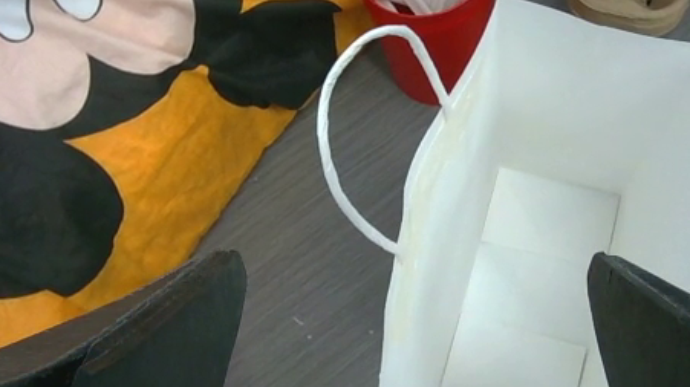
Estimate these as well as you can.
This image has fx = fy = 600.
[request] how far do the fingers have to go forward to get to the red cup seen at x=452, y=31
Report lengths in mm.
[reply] 308 mm
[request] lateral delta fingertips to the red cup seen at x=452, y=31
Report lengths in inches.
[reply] 1.0 in to the right
